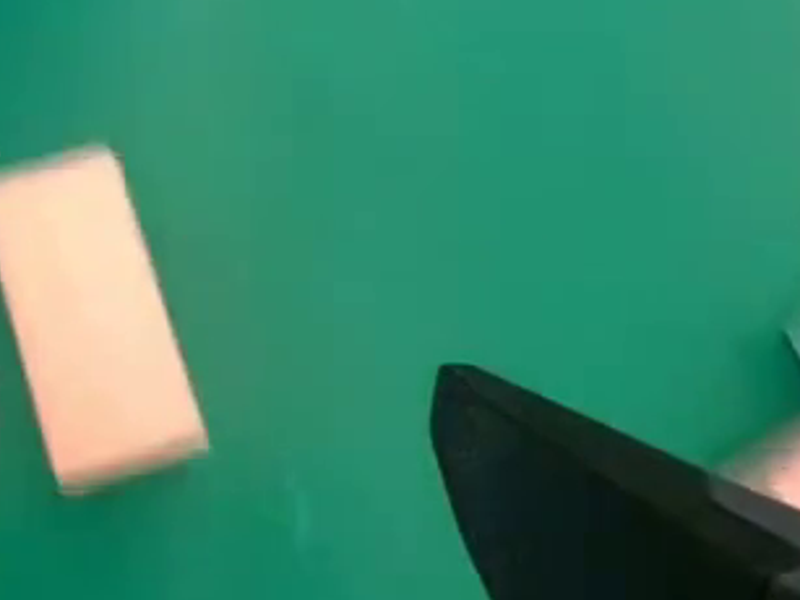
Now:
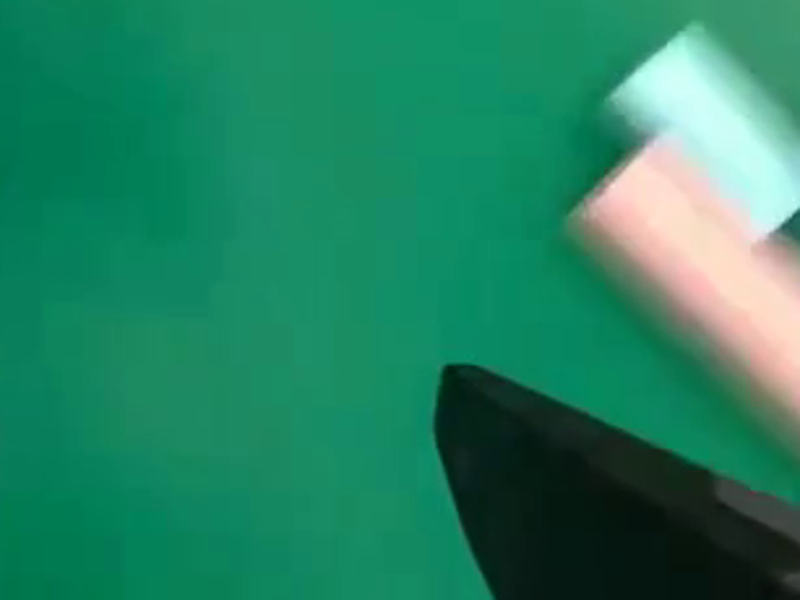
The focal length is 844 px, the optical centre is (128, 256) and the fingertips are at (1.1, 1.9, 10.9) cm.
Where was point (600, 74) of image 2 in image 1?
[782, 293]
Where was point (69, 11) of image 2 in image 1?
[100, 102]
